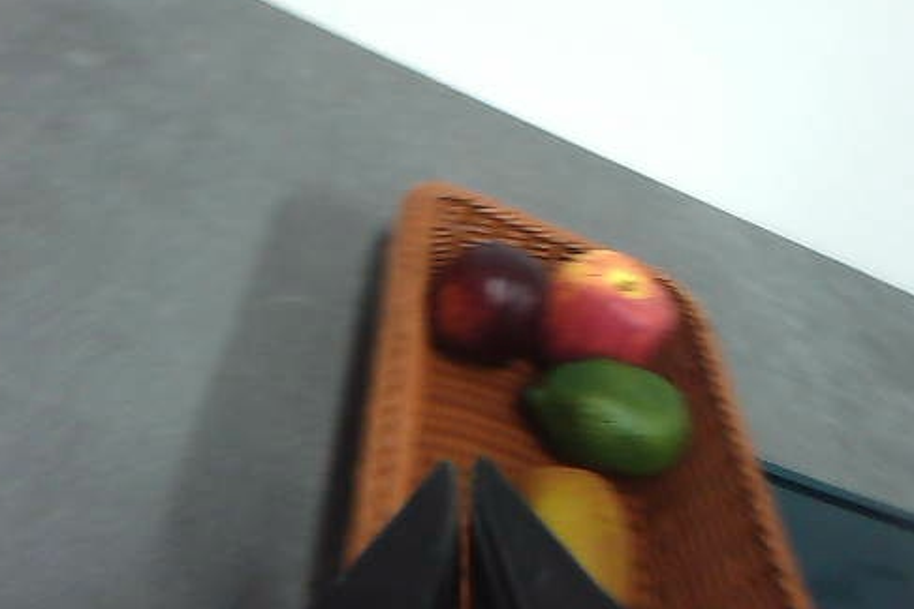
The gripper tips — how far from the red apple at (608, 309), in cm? Roughly 32.6 centimeters.
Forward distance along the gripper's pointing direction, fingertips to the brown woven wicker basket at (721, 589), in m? Roughly 0.198 meters.
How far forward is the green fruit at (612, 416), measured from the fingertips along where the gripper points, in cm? Roughly 25.2 centimeters.
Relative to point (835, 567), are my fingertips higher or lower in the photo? Higher.
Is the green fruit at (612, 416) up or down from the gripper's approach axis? Down.
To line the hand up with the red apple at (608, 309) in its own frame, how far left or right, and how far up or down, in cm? 7.3 centimeters to the right and 9.7 centimeters down.
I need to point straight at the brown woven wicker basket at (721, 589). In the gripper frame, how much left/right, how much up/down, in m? 0.110 meters to the right and 0.186 meters down.
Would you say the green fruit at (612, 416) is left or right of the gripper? Right.
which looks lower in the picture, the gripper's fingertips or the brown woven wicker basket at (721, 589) The brown woven wicker basket at (721, 589).
